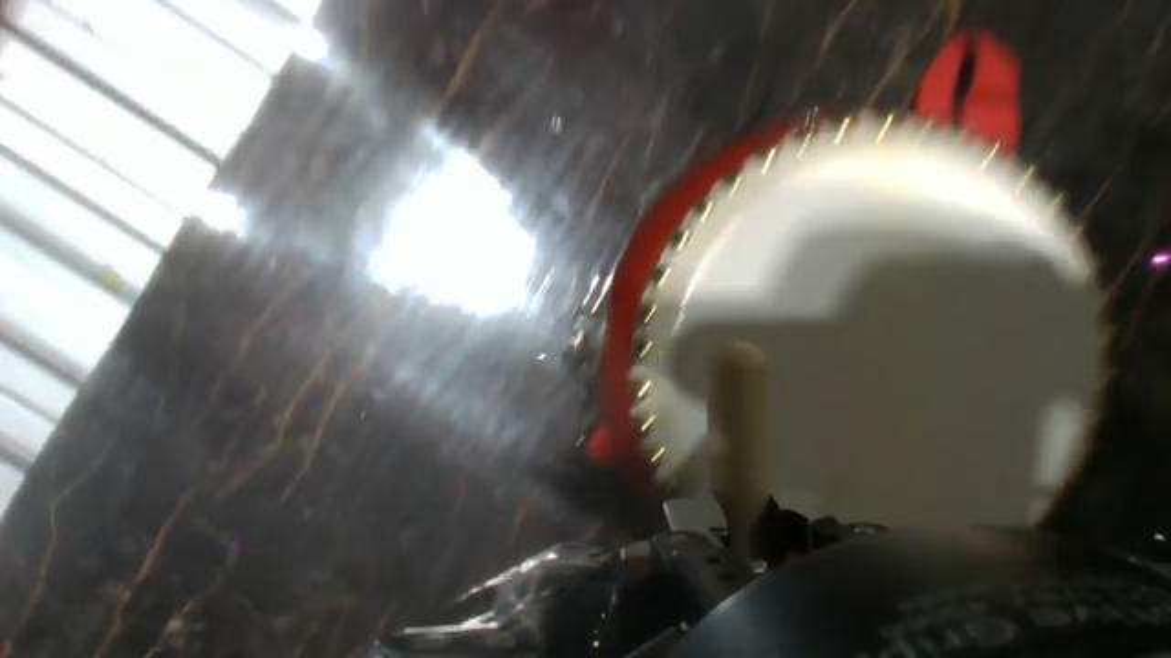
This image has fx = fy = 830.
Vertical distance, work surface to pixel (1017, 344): 110 mm
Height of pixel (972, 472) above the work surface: 110 mm
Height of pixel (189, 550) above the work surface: 0 mm
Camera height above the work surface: 382 mm
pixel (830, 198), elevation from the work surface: 111 mm
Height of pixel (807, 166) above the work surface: 110 mm
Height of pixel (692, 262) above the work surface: 109 mm
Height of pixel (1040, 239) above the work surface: 110 mm
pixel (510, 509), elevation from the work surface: 0 mm
